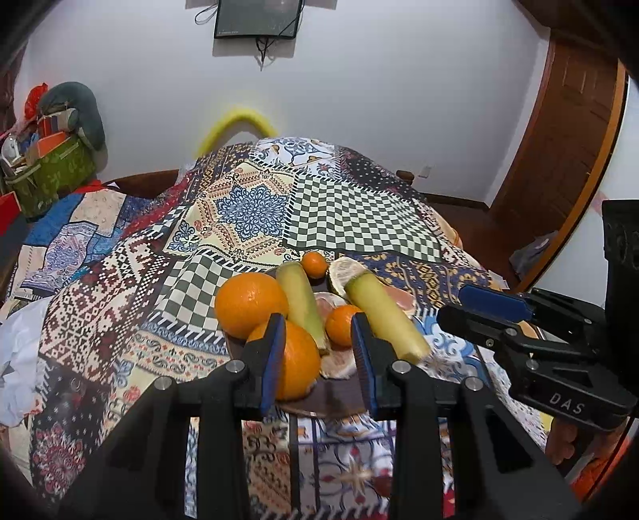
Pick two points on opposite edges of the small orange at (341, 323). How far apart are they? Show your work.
Actual span ~ 3.9 cm
Endpoints: (335, 346), (347, 304)
Apparent span = sqrt((347 - 335)**2 + (346 - 304)**2) = 44 px
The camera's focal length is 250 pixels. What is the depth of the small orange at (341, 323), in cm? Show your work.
Depth = focal length * actual span / apparent span = 250 * 3.9 / 44 = 22.2 cm
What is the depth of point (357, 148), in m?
1.397
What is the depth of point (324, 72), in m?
1.019
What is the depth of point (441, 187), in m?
1.747
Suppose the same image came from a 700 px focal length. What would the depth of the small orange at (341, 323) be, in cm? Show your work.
Depth = focal length * actual span / apparent span = 700 * 3.9 / 44 = 62.0 cm
